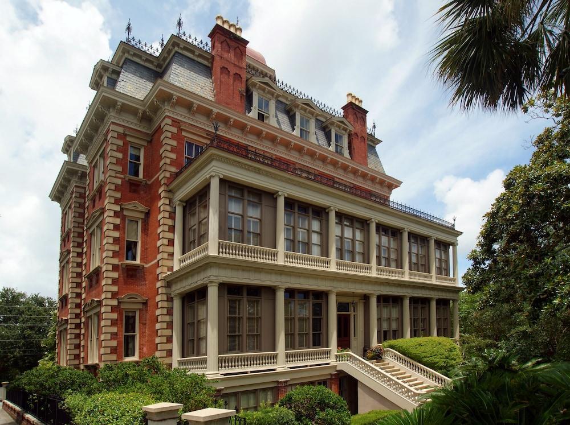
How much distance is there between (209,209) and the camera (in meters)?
19.4

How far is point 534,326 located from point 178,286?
47.6 feet

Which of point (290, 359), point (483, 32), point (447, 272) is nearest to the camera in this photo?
point (483, 32)

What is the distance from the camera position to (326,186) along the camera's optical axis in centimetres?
2416

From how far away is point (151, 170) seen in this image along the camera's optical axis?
24.4m

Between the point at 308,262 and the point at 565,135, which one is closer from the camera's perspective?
the point at 565,135

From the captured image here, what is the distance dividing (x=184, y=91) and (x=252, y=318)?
11.8 meters

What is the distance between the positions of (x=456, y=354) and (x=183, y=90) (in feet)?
68.7

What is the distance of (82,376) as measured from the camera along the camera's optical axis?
19.6m

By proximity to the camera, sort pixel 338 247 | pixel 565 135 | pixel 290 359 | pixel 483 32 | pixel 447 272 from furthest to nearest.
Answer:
pixel 447 272 → pixel 338 247 → pixel 290 359 → pixel 565 135 → pixel 483 32

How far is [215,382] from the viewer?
17.5 metres

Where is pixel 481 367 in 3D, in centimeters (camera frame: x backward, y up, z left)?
(-1109, -378, -477)

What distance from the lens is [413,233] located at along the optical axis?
31734 mm

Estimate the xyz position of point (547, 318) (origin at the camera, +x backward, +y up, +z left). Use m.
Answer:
(-13.73, -3.19, -7.89)

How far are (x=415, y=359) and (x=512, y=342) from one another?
8974mm

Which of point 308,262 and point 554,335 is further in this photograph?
point 308,262

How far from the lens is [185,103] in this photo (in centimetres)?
2361

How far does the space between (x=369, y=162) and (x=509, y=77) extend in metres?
25.0

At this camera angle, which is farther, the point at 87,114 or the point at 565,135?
the point at 87,114

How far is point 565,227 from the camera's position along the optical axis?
45.2 ft

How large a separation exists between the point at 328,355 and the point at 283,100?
16560 millimetres

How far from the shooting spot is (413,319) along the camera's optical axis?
30.8 metres

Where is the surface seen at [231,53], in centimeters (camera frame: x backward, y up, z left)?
(-2692, 941, 318)
